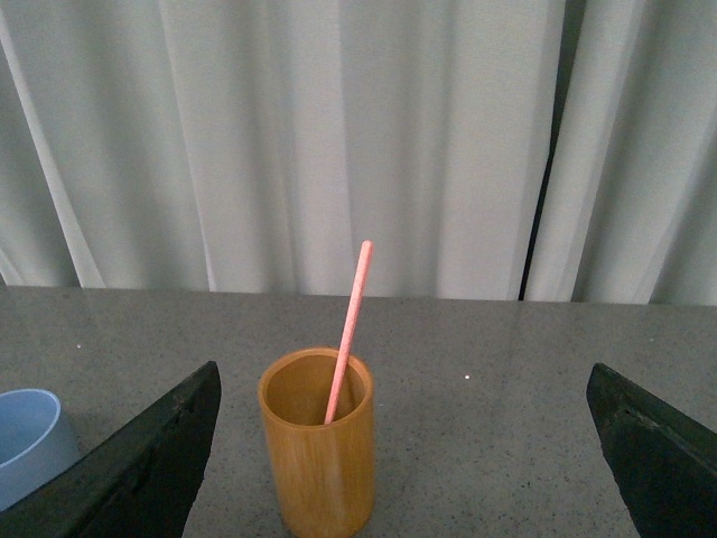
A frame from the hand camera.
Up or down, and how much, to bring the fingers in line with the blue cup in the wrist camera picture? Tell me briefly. 19.8 cm down relative to the gripper axis.
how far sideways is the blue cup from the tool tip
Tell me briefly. 22.8 cm left, more or less.
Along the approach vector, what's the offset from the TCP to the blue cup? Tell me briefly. 13.6 cm from the fingertips.
